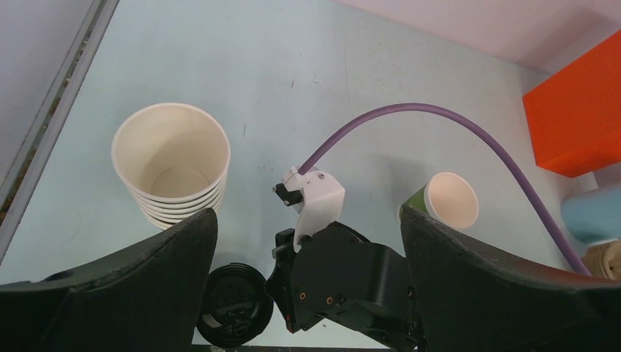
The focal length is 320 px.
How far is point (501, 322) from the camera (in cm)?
7.1
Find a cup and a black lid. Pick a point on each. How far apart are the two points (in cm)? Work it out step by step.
Cup: at (445, 198), depth: about 51.1 cm
Black lid: at (238, 304), depth: about 39.0 cm
Difference in the image plane: about 33.3 cm
Depth difference = 51.1 - 39.0 = 12.1 cm
Total distance = sqrt(difference in the image plane^2 + depth difference^2) = sqrt(33.3^2 + 12.1^2) = 35.4 cm
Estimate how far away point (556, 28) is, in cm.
77.2
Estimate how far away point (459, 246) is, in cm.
9.4
